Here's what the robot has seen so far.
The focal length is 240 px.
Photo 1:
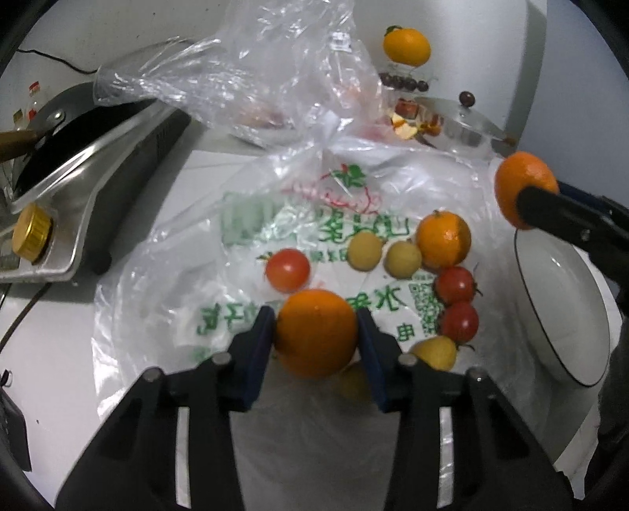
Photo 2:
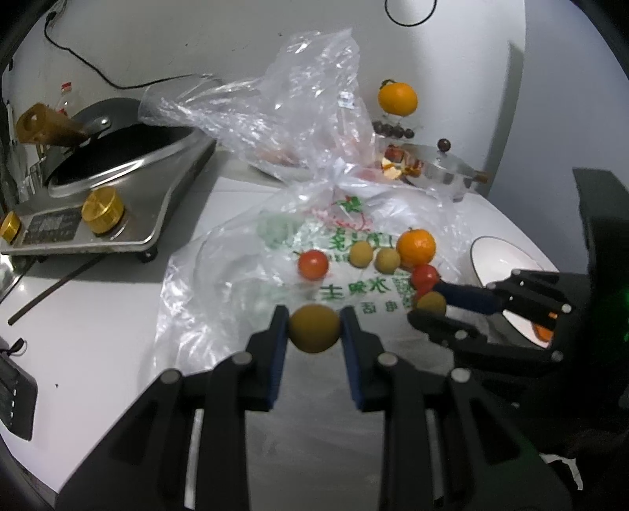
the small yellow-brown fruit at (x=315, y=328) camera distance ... 4.1 inches
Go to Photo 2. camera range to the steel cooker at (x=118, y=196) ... 5.8 inches
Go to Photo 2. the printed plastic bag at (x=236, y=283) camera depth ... 8.0 inches
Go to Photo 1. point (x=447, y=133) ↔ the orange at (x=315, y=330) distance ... 13.2 inches
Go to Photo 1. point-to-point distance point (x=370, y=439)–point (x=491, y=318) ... 4.8 inches
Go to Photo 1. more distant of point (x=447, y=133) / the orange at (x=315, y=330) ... Point (x=447, y=133)
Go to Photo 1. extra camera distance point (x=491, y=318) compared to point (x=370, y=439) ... 1.7 inches
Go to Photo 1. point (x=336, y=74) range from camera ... 8.4 inches
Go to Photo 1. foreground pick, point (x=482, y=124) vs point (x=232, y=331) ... Point (x=232, y=331)
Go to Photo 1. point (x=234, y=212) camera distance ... 6.7 inches
